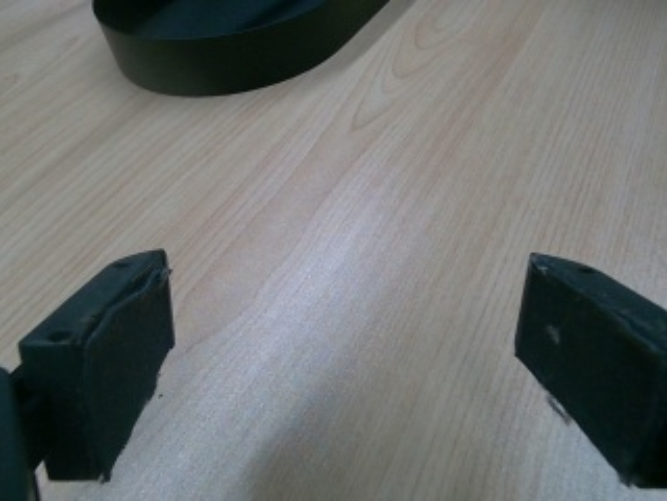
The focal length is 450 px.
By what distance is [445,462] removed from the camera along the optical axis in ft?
0.391

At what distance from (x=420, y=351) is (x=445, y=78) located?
0.147m

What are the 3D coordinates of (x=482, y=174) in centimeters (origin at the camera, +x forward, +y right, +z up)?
(18.3, 5.8, 3.0)

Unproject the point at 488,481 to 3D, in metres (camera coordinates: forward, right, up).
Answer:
(0.116, 0.039, -0.058)

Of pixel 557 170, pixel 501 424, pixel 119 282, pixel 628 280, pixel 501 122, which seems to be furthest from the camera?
pixel 501 122

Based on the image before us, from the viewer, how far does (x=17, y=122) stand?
234mm

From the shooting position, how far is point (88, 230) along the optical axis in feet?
0.586

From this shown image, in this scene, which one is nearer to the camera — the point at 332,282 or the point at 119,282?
the point at 119,282

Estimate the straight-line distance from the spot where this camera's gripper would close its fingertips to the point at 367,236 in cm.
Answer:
5.6

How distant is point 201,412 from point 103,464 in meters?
0.064

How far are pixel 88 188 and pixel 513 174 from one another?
181 millimetres

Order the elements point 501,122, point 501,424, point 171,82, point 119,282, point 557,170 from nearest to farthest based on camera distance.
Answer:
point 119,282
point 501,424
point 557,170
point 501,122
point 171,82

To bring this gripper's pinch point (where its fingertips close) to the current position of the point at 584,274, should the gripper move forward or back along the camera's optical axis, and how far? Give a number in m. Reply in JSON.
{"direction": "back", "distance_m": 0.028}

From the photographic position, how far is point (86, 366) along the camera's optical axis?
0.064 m

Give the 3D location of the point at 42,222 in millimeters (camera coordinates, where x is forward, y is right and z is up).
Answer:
(184, -124, 12)

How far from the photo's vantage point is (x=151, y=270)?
0.087 m

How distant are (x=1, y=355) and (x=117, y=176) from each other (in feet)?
0.294

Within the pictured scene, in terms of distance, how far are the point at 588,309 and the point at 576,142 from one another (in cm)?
13.8

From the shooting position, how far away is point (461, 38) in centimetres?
24.8

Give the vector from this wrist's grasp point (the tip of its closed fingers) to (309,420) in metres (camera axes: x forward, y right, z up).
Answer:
(0.013, -0.008, -0.040)

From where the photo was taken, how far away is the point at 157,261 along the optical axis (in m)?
0.090

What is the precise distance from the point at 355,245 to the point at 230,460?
8.2 cm

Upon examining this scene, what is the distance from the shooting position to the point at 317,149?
0.199m

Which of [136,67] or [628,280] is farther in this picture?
[136,67]

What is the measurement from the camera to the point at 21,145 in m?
0.220

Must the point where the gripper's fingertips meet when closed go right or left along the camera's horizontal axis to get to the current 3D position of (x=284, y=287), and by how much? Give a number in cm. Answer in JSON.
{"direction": "left", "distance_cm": 1.8}
